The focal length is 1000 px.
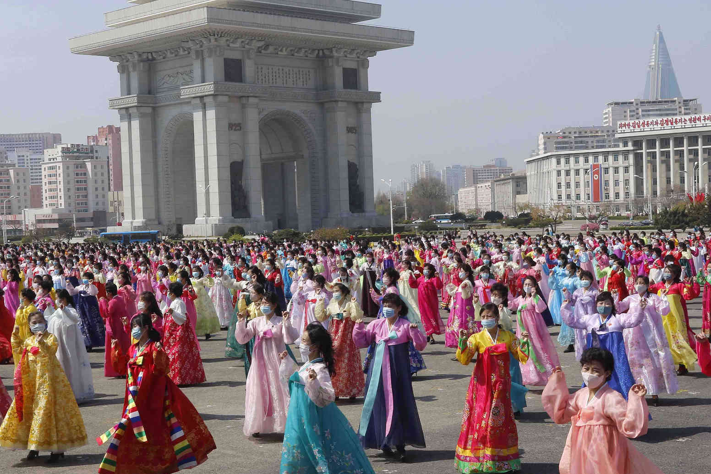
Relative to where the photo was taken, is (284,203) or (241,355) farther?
(284,203)

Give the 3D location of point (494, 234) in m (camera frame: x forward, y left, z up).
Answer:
(34.16, -4.74, 0.07)

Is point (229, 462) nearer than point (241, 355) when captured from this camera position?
Yes

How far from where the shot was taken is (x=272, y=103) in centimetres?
6127

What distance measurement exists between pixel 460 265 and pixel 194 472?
32.3 ft

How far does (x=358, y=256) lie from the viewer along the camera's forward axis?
25927 mm

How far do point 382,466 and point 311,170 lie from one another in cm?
5700

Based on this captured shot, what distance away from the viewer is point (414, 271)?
18.9 m

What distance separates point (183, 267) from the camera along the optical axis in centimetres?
1889

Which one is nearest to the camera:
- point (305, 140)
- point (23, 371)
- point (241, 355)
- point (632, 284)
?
point (23, 371)

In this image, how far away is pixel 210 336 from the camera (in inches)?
717

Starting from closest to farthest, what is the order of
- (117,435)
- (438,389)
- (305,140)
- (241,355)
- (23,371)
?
(117,435)
(23,371)
(438,389)
(241,355)
(305,140)

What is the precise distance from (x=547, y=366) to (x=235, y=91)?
48.7 metres

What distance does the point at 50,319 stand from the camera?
1192 centimetres

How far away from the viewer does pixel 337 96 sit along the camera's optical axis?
62.6 m

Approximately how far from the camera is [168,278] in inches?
710

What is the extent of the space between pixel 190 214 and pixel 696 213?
3056cm

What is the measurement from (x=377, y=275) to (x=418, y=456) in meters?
13.0

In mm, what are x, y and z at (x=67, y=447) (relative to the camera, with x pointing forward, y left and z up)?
(8699, 2540, -1858)

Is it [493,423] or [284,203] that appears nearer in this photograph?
[493,423]

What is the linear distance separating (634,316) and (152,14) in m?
55.9

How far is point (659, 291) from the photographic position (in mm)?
13164

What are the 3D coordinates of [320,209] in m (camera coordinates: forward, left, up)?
(64.80, 2.25, 1.80)
